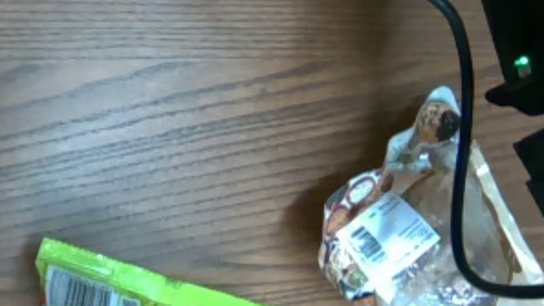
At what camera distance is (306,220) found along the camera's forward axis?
39.1 cm

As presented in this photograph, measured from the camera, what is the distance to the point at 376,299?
374mm

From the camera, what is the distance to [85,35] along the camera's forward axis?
0.328 metres

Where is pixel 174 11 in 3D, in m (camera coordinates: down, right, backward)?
(-0.085, -0.059, -0.354)

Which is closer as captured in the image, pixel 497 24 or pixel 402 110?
pixel 497 24

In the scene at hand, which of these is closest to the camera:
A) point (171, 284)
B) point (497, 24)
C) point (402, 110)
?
point (497, 24)

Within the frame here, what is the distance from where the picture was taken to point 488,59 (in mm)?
461

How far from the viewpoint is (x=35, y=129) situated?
1.030 feet

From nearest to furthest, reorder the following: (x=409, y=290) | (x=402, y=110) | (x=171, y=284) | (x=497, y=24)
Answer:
1. (x=497, y=24)
2. (x=171, y=284)
3. (x=409, y=290)
4. (x=402, y=110)

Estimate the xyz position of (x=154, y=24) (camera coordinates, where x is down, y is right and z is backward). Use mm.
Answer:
(-76, -70, -347)

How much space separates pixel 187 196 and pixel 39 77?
111mm

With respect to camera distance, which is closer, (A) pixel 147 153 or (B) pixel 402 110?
(A) pixel 147 153

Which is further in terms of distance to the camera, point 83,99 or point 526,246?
point 526,246

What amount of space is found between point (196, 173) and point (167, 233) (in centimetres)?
4.0

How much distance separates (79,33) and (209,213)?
0.430 feet

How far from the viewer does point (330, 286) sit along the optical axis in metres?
0.398

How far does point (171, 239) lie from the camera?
34.9 cm

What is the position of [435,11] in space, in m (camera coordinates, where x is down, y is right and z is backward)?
(-0.100, 0.112, -0.444)

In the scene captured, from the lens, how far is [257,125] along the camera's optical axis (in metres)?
0.377

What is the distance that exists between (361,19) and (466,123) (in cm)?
11.4

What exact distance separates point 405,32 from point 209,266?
211mm

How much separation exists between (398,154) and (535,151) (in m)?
0.118

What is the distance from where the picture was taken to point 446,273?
0.391m
